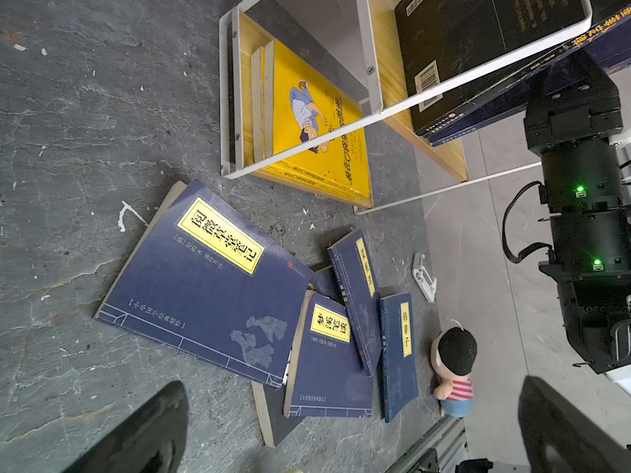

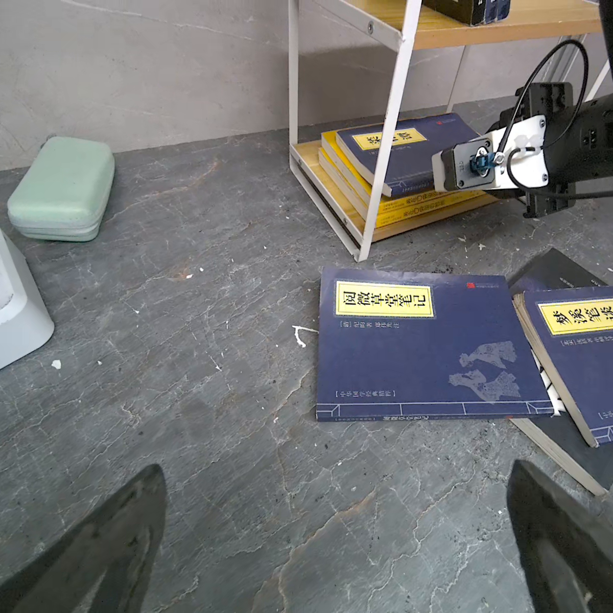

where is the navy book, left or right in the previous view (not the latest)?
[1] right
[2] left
[2]
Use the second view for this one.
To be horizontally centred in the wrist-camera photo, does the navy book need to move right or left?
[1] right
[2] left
[2]
